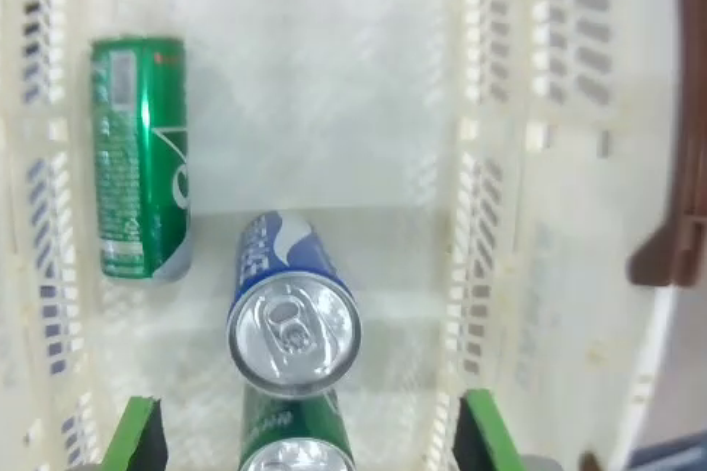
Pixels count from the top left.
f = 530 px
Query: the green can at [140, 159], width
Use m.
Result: 0.048 m
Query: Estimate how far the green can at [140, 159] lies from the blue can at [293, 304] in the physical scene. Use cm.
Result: 11.7 cm
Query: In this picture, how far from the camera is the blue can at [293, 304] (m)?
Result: 0.191 m
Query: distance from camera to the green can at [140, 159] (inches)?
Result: 10.0 in
